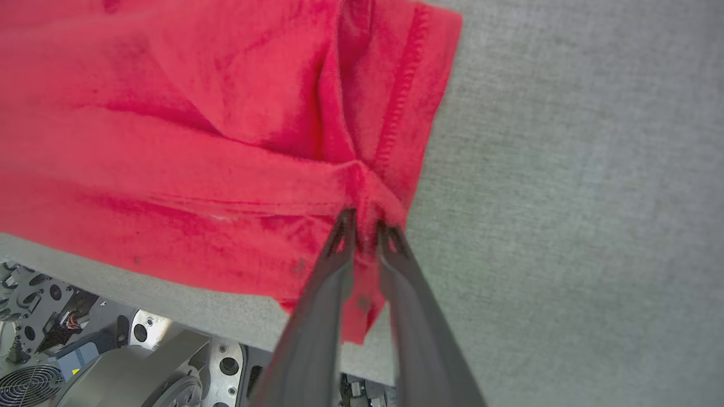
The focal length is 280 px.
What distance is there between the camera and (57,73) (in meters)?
0.111

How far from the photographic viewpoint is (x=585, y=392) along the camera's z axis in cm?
12.0

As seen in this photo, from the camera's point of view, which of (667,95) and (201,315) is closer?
(667,95)

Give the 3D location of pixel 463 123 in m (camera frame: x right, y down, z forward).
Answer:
(0.038, -0.029, 0.102)

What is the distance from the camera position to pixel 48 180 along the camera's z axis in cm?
12.5

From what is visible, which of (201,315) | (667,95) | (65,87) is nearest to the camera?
(667,95)

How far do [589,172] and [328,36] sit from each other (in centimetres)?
10.5

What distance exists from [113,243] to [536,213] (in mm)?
185

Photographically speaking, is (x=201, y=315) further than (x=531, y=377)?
Yes

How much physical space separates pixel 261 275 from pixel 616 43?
161 mm

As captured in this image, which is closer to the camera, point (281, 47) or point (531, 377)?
point (281, 47)

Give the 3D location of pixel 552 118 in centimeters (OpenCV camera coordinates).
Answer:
(6.9, -2.9, 9.7)

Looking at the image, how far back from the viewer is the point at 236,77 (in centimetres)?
10.0

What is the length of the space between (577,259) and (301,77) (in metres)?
0.124

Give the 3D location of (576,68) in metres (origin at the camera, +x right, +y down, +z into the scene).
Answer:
(0.075, -0.046, 0.094)

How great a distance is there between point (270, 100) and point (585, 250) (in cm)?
13.1

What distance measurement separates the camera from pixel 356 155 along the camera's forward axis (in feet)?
0.341

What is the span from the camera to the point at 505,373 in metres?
0.123

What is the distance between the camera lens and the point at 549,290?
0.111 meters

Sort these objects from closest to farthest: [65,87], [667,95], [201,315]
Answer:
[667,95] → [65,87] → [201,315]

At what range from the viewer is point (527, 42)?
94mm

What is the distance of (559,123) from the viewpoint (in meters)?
0.097

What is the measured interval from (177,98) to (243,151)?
36mm
